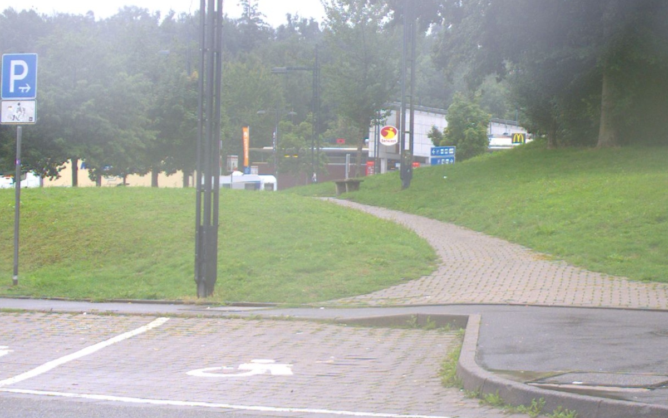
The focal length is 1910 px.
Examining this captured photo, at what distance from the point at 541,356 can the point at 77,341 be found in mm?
5411

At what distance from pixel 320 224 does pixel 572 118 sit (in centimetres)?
2670

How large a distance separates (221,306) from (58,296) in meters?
2.72

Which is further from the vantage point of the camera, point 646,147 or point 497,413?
point 646,147

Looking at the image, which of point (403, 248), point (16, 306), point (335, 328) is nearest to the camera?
point (335, 328)

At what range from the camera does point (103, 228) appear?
28834 mm

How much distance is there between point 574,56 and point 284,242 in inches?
791

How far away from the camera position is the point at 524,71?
186 ft

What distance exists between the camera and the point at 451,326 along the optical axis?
19.0 m

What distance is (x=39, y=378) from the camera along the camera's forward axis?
15442 mm

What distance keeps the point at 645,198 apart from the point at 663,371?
18.1 meters

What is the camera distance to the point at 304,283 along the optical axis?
2417cm

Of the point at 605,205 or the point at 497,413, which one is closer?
the point at 497,413

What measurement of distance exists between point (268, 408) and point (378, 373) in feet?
7.38

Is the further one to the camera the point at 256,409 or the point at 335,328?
the point at 335,328

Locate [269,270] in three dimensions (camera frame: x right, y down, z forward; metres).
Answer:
(-0.86, 0.80, 25.14)

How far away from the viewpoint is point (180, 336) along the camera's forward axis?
18.9 metres

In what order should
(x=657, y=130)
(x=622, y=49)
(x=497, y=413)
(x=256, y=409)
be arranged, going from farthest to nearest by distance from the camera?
(x=657, y=130) > (x=622, y=49) > (x=256, y=409) > (x=497, y=413)

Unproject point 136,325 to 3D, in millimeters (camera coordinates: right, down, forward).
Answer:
(-2110, 1236, 20459)

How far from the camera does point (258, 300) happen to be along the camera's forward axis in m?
22.8

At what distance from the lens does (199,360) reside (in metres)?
16.9

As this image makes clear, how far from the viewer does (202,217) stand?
94.1ft

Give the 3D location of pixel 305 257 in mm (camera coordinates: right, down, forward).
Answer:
(-382, 652, 25594)
